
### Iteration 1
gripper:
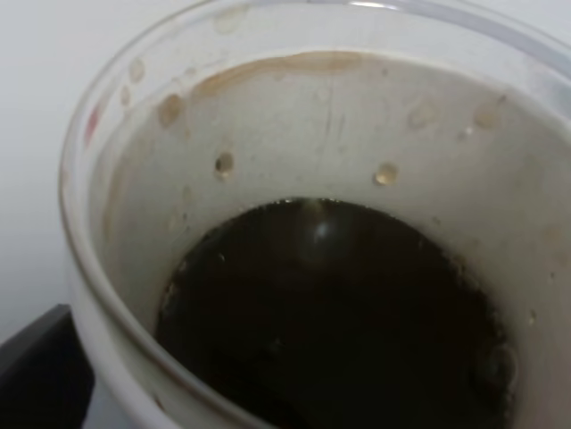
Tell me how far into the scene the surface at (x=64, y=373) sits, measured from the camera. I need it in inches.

That's 3.8 inches.


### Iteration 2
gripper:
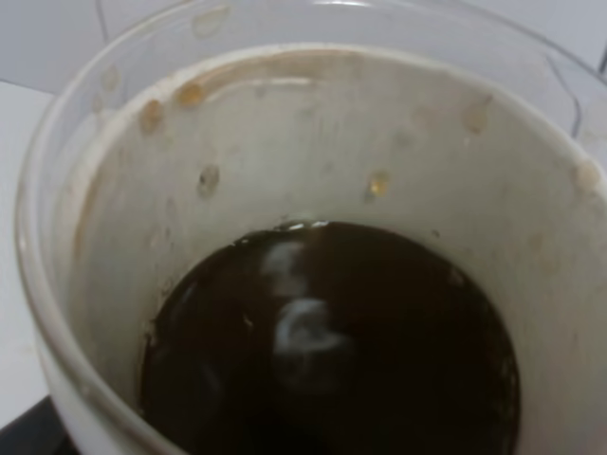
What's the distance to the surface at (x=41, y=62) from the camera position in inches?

22.6 inches, roughly.


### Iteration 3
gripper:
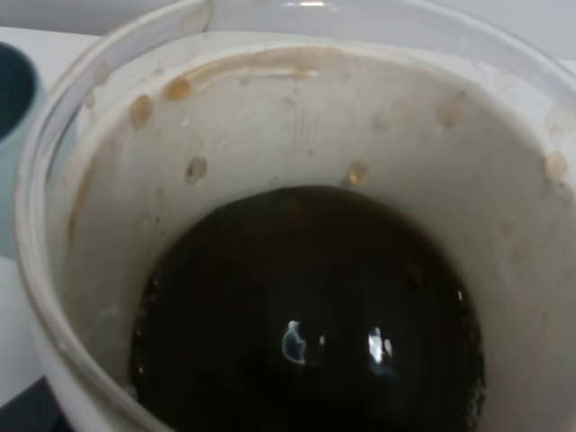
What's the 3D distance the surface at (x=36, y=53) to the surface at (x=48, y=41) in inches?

Somewhere around 0.6 inches.

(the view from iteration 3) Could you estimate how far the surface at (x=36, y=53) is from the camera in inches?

Around 15.1 inches.

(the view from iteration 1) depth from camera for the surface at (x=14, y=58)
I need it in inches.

8.0 inches.

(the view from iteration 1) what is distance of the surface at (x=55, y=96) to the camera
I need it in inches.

Close to 7.6 inches.

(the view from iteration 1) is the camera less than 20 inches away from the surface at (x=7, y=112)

yes

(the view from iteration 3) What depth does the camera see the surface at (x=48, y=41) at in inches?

15.4 inches from the camera.

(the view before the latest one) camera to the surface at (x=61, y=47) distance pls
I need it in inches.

21.8 inches.

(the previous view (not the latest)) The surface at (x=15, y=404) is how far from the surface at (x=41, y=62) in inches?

approx 14.8 inches

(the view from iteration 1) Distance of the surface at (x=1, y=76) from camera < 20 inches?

yes

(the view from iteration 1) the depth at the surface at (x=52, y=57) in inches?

Estimated at 8.2 inches.

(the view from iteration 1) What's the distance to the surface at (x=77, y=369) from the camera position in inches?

It's 4.0 inches away.

